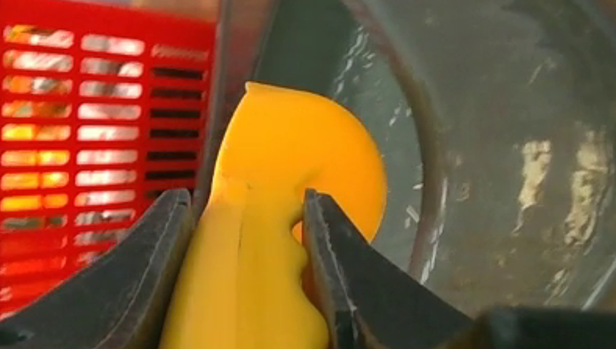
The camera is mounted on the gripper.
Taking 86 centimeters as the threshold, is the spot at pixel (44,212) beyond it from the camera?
no
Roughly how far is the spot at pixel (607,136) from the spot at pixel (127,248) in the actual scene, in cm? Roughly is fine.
15 centimeters
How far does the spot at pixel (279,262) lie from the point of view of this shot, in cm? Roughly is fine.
11 centimeters
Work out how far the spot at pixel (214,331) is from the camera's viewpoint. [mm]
88 millimeters
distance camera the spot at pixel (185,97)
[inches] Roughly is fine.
19 inches
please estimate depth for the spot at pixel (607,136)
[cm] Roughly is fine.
20 centimeters
